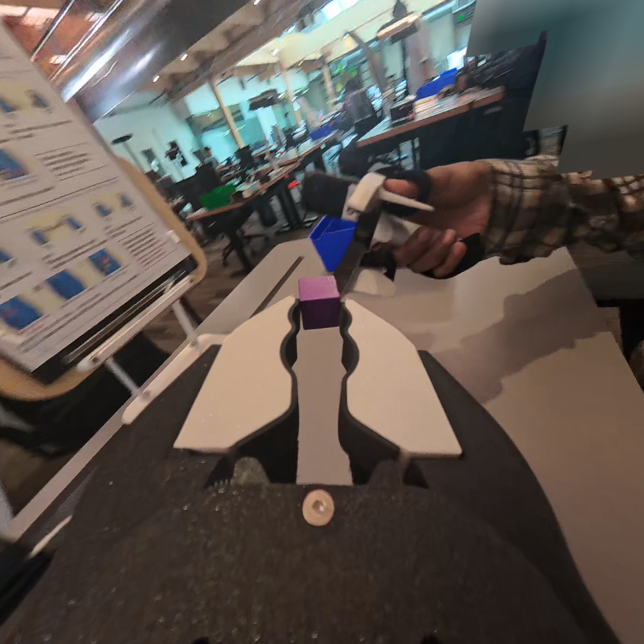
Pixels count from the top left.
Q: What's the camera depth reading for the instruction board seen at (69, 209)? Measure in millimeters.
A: 371 mm.
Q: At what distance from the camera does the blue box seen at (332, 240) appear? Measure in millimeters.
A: 608 mm.
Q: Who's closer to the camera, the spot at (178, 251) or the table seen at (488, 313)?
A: The table seen at (488, 313).
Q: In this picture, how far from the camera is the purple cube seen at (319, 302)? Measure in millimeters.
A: 131 mm.
